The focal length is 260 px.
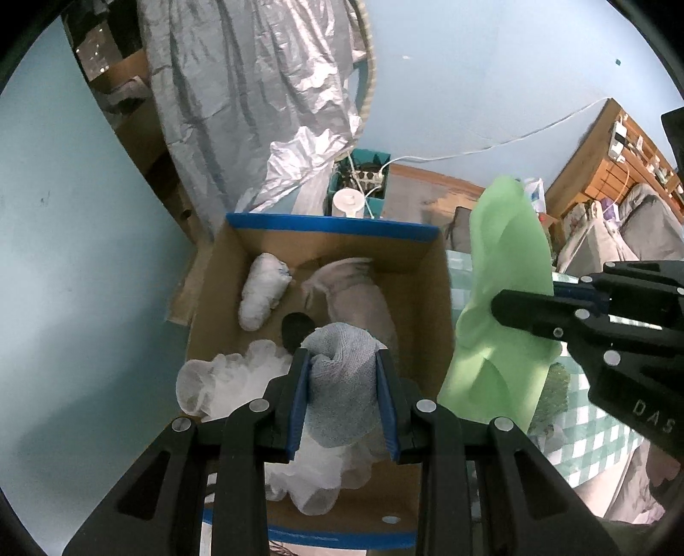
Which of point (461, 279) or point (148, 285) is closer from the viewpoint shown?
point (148, 285)

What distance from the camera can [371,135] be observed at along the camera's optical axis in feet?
3.724

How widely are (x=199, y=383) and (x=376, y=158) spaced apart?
134.4cm

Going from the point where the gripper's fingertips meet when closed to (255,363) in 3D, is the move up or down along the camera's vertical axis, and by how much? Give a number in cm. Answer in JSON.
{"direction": "down", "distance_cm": 2.7}

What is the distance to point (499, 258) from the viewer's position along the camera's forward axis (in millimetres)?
111

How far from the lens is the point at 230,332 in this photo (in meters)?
0.277

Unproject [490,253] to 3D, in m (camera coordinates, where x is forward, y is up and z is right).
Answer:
(0.113, 0.017, 0.074)

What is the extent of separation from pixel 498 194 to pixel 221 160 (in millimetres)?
294

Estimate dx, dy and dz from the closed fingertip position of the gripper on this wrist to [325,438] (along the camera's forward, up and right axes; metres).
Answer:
(-0.020, -0.038, -0.007)

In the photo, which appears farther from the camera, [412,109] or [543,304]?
[412,109]

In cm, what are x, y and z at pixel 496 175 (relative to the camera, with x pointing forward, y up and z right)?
(113.7, 60.6, 84.9)

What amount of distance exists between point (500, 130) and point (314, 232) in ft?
3.964

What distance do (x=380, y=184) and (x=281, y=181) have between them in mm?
890

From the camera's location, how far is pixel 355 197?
0.958 m

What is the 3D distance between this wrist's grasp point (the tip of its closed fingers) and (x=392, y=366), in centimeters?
3.5

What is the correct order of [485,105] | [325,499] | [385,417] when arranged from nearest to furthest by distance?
[385,417], [325,499], [485,105]

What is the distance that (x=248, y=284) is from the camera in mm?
289

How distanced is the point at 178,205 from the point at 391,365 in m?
0.406

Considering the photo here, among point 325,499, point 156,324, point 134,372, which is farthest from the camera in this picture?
point 156,324

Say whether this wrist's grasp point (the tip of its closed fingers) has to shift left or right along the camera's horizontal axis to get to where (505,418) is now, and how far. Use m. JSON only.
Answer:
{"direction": "right", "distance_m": 0.053}

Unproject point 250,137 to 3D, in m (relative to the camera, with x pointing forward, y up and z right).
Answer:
(0.303, 0.207, -0.123)

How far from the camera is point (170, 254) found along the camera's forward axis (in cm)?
26.3

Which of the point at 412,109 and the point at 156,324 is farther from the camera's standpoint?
the point at 412,109

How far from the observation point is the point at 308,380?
102 mm

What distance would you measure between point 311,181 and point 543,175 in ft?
4.052

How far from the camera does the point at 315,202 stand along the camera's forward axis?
96.5 cm

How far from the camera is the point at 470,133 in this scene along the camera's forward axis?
969 mm
